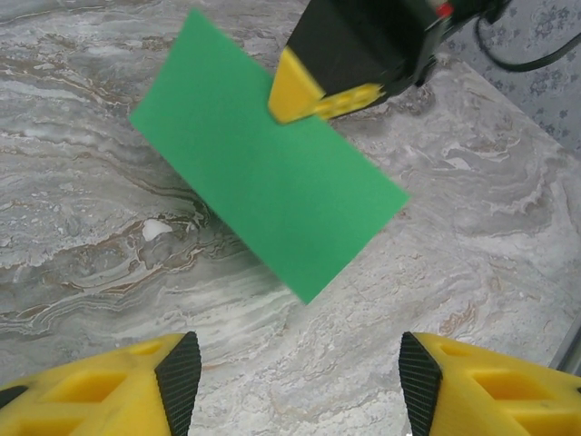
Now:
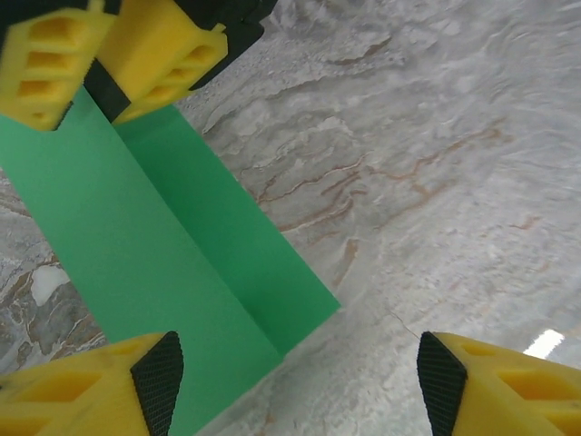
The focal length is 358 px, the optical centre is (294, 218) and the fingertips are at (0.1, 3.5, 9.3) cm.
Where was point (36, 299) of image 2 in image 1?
[145, 236]
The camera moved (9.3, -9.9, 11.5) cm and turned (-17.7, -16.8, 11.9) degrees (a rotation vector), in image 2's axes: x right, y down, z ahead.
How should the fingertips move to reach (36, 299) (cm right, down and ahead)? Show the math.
In image 1: (145, 236)
Lens distortion: small
Corrected for the turn = (145, 236) rotated by (17.7, 16.8, -11.9) degrees = (251, 145)
Parallax in x = 251 - 36 = 215 px
Pixels from centre = 251 - 294 = -43 px
Depth = (focal length * move right - pixels from centre * move ahead) / parallax = (358 * 9.3 - (-43) * 11.5) / 215 = (3329.4 - (-494.5)) / 215 = 3823.9 / 215 = 17.8 cm
Right of the camera ~ -13.1 cm
Down from the camera ~ 4.1 cm
From the fingertips = (right, down, depth) - fingertips = (-13.1, 4.1, 17.8) - (0.1, 3.5, 9.3) = (-13.2, 0.6, 8.5) cm
Is that point where the fingertips would close? no
